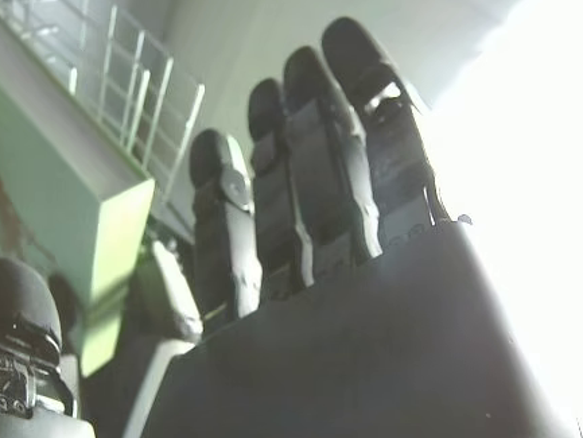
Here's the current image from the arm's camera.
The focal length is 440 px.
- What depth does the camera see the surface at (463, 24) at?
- 35.3 centimetres
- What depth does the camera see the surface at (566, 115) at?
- 35.6 centimetres
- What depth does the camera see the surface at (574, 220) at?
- 39.9 centimetres
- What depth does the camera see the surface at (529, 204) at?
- 40.3 centimetres
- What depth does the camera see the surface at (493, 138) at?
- 38.3 centimetres
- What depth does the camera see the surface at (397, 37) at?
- 37.5 centimetres
